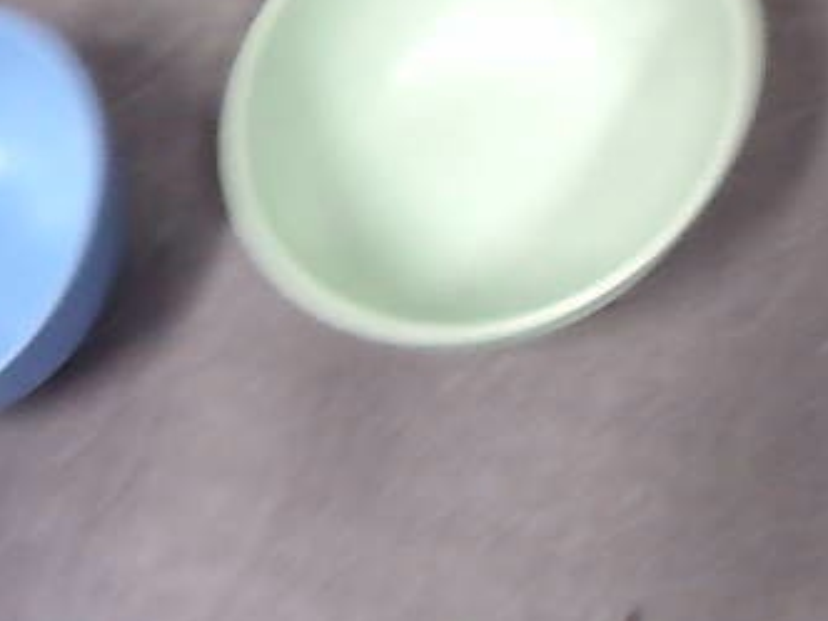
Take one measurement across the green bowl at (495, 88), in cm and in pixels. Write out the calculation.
Physical span ≈ 13.9 cm
Edges: (225, 102), (754, 102)
Apparent span = 754 − 225 = 529 px
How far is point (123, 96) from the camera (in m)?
0.40
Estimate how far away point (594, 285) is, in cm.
27.4
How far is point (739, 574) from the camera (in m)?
0.29
